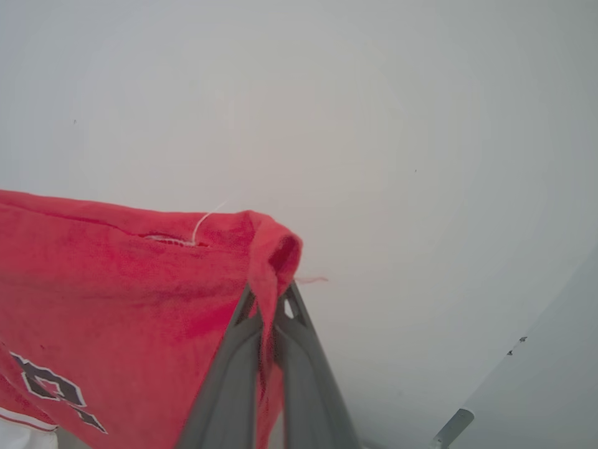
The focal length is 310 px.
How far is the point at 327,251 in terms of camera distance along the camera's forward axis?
0.471 m

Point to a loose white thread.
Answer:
[194, 234]

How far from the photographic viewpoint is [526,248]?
0.425m

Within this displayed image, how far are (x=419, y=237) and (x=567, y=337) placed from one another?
27.5 centimetres

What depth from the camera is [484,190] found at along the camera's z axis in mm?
397

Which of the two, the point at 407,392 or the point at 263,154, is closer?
the point at 263,154

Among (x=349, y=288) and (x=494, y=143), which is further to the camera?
(x=349, y=288)

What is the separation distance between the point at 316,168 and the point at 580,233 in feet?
1.099

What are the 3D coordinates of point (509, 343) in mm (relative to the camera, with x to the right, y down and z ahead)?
(325, 186, 505)

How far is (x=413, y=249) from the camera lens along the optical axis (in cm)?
44.9

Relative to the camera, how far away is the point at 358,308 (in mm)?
514

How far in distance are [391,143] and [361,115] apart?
5.1 centimetres

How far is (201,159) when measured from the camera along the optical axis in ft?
1.429

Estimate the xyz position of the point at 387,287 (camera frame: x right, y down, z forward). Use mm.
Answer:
(133, 96, 486)

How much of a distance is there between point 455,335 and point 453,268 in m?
0.131

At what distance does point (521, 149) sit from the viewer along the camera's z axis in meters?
0.364

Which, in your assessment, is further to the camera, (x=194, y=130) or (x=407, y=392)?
(x=407, y=392)

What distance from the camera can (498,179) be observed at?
0.387 meters
